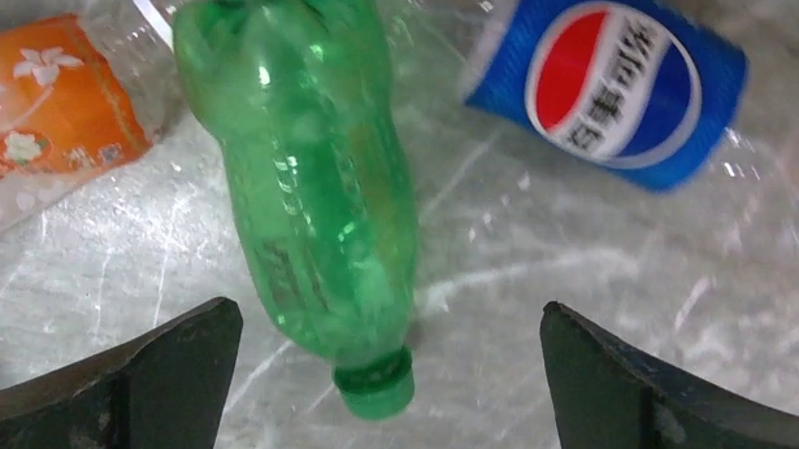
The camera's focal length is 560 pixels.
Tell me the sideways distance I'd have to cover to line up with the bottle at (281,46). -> 3cm left.
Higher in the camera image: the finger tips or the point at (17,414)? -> The finger tips.
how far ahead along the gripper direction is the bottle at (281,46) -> About 5cm.
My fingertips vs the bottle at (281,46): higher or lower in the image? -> Lower.
